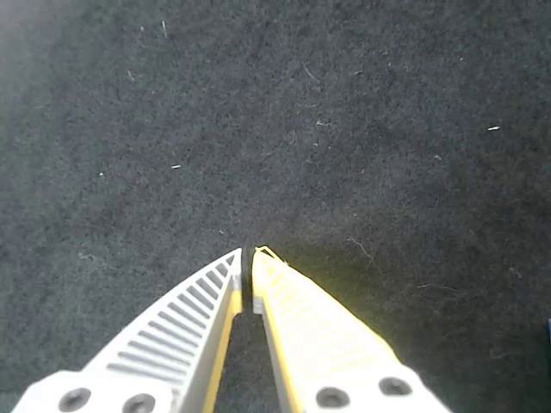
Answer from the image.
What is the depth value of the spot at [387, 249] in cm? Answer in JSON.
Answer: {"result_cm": 14.2}
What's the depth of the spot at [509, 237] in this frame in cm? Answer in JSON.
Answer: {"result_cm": 14.2}
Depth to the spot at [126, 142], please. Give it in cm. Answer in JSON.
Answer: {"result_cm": 14.3}
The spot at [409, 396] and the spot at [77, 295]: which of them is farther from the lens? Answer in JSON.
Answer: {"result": "spot at [77, 295]"}
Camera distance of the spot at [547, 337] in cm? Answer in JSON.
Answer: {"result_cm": 13.9}
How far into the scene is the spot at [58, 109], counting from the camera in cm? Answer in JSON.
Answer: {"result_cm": 14.4}
